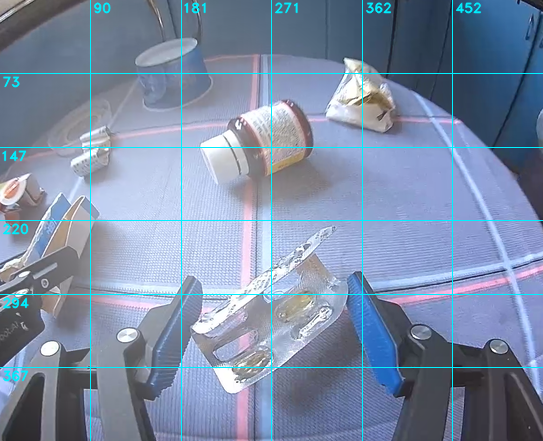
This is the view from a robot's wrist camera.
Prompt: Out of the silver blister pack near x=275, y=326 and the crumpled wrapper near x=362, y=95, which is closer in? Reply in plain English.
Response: The silver blister pack sits closer.

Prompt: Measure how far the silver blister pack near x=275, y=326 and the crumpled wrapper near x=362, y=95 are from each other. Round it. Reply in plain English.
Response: It's about 0.19 m.

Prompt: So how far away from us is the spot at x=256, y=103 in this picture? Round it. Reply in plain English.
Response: Its depth is about 0.25 m.

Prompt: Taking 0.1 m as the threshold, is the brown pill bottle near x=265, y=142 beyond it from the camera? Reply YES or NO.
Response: YES

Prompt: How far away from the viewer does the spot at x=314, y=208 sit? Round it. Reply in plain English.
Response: Estimated at 0.18 m.

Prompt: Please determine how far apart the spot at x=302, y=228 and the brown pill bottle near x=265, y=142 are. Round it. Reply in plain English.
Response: About 0.06 m.

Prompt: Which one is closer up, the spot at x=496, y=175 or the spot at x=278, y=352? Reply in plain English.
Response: Looks like the spot at x=278, y=352.

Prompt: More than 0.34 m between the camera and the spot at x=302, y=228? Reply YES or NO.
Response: NO

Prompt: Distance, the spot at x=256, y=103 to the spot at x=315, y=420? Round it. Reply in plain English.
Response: About 0.25 m, straight-line.

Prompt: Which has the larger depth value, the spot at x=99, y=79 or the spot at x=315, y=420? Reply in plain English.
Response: It would be the spot at x=99, y=79.

